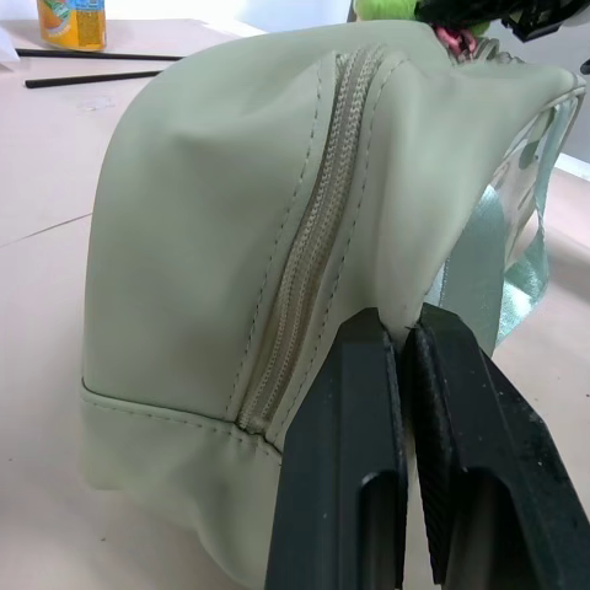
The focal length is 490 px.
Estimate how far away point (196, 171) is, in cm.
9.8
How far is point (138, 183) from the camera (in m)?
0.10
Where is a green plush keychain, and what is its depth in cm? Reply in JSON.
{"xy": [456, 33], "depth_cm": 23.9}
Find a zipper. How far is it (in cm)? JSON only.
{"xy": [306, 261], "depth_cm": 10.2}
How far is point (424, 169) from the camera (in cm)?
8.9
